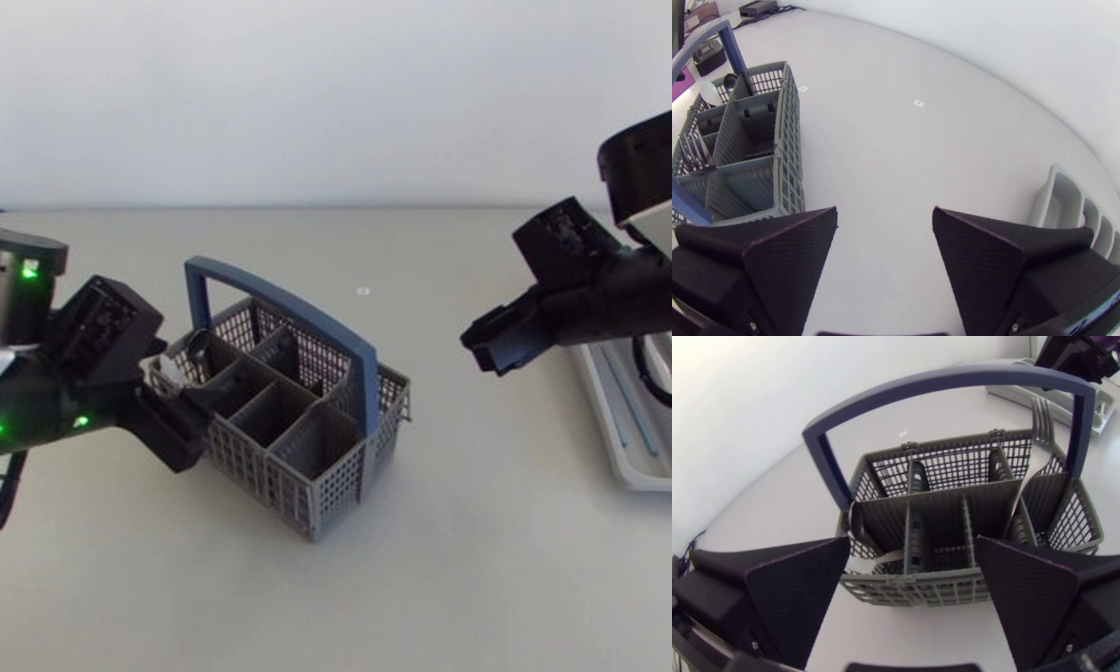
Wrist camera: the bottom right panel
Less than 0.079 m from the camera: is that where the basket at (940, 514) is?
No
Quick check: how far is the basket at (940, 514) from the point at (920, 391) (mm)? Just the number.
122
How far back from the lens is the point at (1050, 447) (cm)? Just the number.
13.2
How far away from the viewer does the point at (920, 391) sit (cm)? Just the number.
10.2
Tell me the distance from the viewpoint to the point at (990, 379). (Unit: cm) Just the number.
9.1
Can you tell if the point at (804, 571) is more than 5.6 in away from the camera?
No
